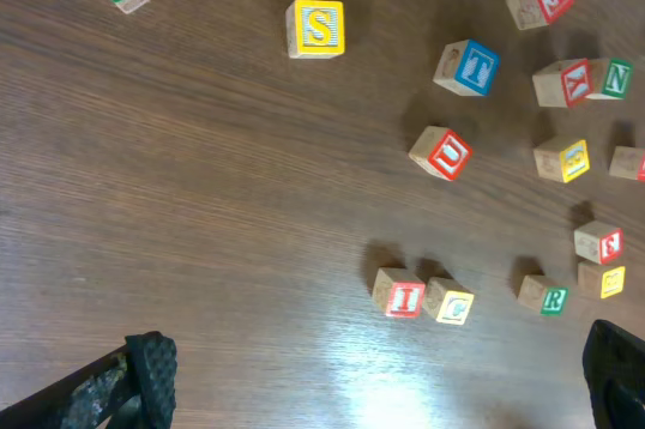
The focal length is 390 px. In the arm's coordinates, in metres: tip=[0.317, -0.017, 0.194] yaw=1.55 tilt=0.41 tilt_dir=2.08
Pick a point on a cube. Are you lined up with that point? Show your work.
Cube: at (469, 62)
Going straight down, the gripper lands at: (265, 192)
Offset right in the picture ≈ 0.144 m
Offset up in the picture ≈ 0.093 m
Picture right, in the arm's axes = (cos(yaw), sin(yaw)) = (cos(1.55), sin(1.55)) = (0.021, 1.000)
Picture up, in the arm's axes = (-sin(yaw), cos(yaw)) = (-1.000, 0.021)
Move = offset right · picture right + offset up · picture up = 0.144 · (0.021, 1.000) + 0.093 · (-1.000, 0.021) = (-0.090, 0.146) m
Goal = tip + move = (0.317, -0.017) + (-0.090, 0.146) = (0.227, 0.129) m
Length of the move = √((-0.090)² + 0.146²) = 0.172 m
Lined up (within 0.02 m)? 0.172 ≥ 0.02, so no
